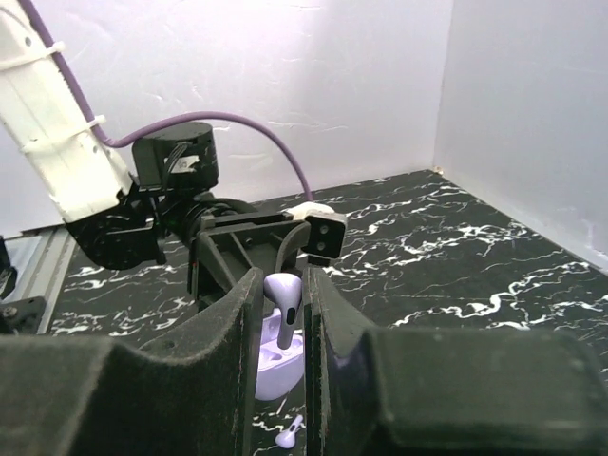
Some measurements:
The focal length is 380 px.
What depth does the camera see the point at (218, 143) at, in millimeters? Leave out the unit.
686

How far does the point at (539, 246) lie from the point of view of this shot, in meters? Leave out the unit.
0.559

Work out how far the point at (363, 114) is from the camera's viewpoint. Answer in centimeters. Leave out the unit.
74.7

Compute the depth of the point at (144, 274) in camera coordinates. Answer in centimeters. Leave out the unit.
54.5

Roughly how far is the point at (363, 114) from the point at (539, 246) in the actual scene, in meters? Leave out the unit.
0.397

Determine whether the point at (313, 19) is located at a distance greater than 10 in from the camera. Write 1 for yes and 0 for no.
1

